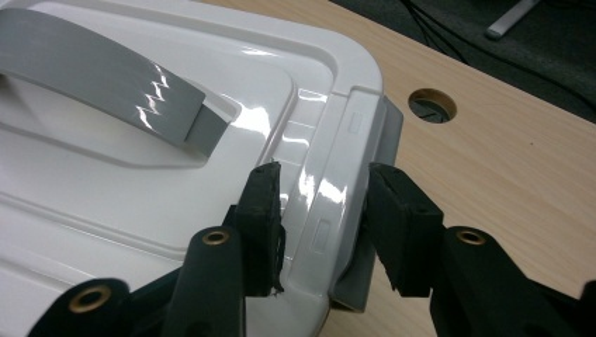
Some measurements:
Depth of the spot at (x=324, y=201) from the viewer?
10.6 centimetres
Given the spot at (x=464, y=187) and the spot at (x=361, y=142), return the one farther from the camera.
the spot at (x=464, y=187)
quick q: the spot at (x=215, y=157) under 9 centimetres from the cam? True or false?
false
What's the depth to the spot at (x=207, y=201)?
13.8 centimetres
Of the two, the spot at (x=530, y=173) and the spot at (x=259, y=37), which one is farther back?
the spot at (x=530, y=173)
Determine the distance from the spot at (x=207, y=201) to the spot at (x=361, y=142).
7.3 centimetres
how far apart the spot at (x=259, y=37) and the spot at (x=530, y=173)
26.4 centimetres
